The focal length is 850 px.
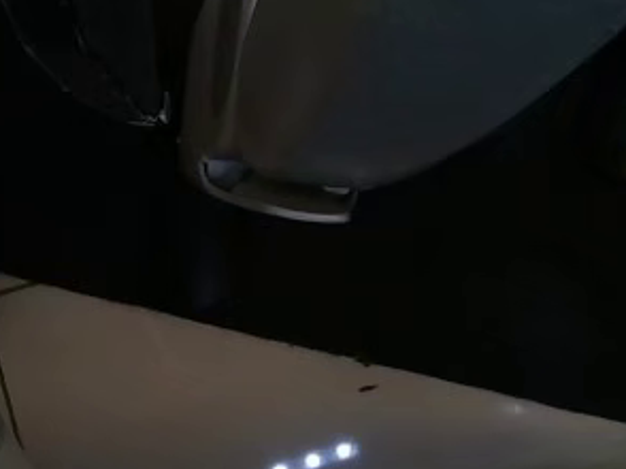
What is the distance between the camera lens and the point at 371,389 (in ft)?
2.06

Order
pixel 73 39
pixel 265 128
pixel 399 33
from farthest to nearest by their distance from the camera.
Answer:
pixel 265 128
pixel 399 33
pixel 73 39

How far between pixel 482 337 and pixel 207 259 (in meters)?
0.21

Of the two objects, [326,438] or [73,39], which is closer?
[73,39]

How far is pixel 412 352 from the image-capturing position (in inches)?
25.03

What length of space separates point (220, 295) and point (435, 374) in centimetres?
17.0

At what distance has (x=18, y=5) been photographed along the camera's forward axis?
0.08 meters

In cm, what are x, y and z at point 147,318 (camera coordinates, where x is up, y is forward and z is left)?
(-6.0, 61.2, 11.6)

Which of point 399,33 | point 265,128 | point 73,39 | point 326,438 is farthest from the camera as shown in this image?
point 326,438

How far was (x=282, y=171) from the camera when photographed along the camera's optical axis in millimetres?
286

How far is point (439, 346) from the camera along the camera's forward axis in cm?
63.9

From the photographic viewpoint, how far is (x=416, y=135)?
0.747ft

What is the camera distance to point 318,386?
0.62 meters

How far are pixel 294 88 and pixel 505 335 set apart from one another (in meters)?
0.47

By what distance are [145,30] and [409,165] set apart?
0.528ft

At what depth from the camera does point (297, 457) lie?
2.026ft

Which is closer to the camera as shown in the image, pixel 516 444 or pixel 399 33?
pixel 399 33

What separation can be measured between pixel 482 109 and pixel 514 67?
27mm

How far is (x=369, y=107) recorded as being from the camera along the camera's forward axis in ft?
0.69

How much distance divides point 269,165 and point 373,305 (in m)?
0.36

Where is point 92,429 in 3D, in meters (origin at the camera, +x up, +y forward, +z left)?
(-0.135, 0.600, 0.151)

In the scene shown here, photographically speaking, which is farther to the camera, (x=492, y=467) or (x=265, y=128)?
(x=492, y=467)

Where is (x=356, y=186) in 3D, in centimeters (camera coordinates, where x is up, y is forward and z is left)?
(1.6, 29.5, -1.6)
